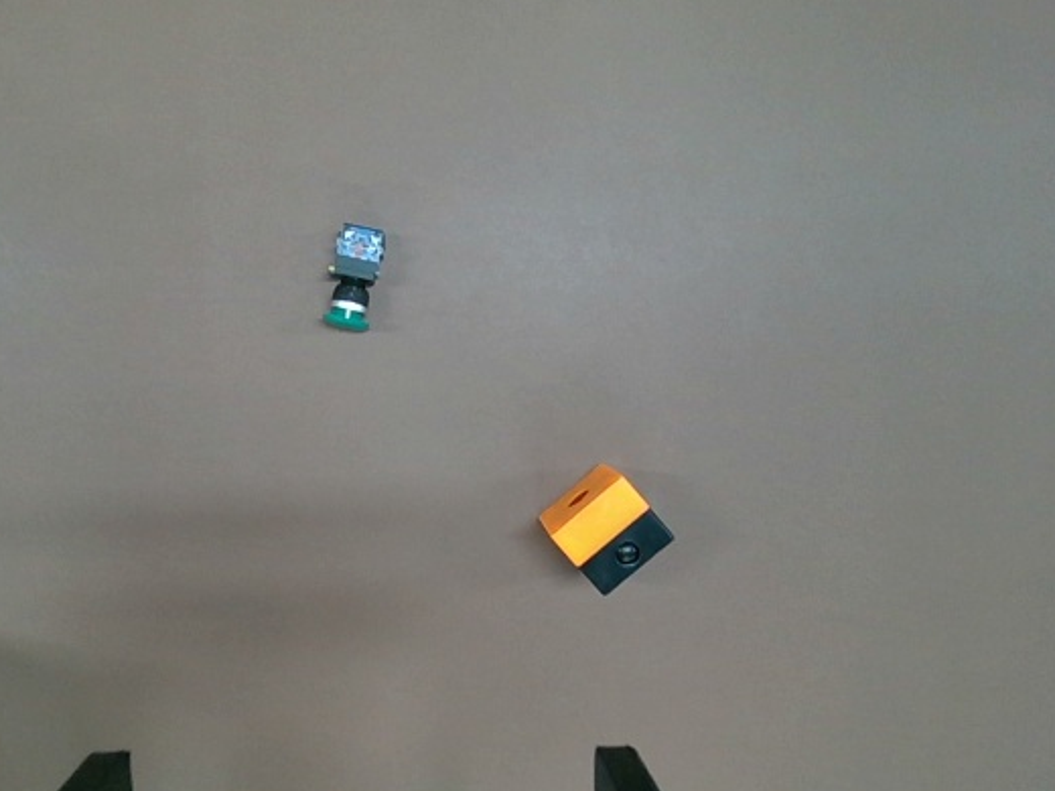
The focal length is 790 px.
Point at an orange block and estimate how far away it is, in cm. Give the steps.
Location: (603, 501)
Edges: (556, 544), (629, 483)
Span in pixels = sqrt((629 - 556)**2 + (544 - 483)**2) = 95 px
Physical span ~ 7.2 cm
Depth = focal length * physical span / span in pixels = 790 * 7.2 / 95 = 59.9 cm
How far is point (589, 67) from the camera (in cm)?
61.4
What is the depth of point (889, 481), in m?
0.66
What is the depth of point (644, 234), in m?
0.63
